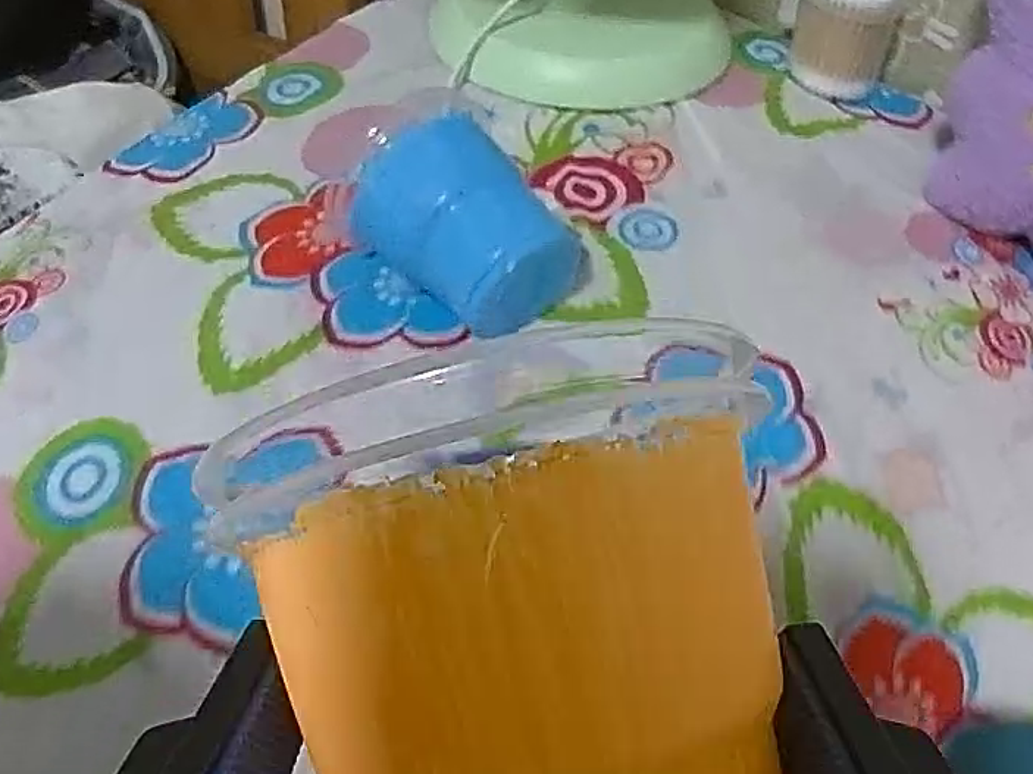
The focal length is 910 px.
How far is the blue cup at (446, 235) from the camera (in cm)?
34.3
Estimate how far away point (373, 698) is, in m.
0.090
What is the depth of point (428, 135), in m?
0.326
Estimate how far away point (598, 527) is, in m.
0.091
